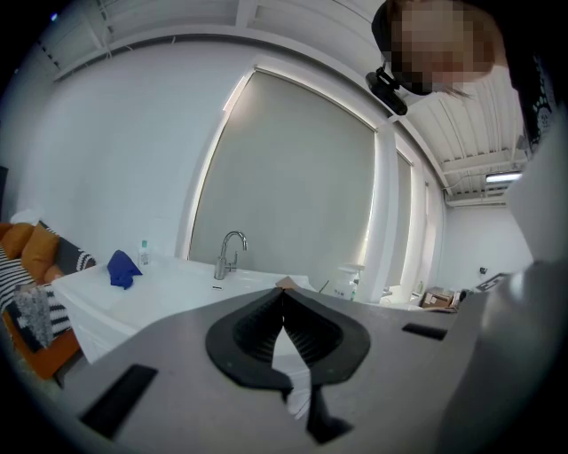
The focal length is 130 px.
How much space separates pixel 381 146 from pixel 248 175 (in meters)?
1.689

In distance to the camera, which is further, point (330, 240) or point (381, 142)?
point (381, 142)

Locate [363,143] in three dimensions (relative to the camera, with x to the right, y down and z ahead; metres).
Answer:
(0.963, -0.970, 1.304)

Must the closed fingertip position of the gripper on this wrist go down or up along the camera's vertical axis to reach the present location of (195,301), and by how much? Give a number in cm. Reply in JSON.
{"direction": "down", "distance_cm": 24.0}

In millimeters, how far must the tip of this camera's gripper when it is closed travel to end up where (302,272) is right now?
1007

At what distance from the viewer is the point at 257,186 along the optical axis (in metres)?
0.918

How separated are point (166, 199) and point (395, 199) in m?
2.033

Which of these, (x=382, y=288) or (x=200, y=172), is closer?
(x=200, y=172)

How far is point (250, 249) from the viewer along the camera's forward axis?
0.905 m

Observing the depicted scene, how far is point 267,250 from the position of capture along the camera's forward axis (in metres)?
0.945

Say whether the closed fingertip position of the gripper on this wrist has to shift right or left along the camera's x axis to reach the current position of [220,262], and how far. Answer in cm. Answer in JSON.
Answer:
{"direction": "left", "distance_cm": 30.6}

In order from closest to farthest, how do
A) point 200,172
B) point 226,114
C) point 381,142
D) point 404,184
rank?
point 200,172 → point 226,114 → point 381,142 → point 404,184

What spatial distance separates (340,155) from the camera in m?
1.172

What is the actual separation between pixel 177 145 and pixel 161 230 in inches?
19.43

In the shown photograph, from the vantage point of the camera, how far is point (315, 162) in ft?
3.523

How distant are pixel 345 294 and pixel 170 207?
890 mm

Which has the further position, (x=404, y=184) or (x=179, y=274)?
(x=404, y=184)

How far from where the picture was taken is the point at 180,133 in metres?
0.591

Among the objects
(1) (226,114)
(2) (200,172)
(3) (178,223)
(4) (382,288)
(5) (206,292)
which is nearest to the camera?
(5) (206,292)

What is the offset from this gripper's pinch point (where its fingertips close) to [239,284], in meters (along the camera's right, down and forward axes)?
(-0.224, 0.246, 0.513)

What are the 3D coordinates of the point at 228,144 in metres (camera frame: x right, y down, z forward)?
(-0.388, -0.584, 0.846)

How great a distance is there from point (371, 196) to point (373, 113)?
1.064m

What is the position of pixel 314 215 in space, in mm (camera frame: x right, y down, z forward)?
(264, -79, 1075)

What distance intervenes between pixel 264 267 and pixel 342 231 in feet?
2.531

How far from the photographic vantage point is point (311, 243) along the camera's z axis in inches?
42.10

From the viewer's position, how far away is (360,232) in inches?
50.51

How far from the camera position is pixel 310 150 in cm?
105.6
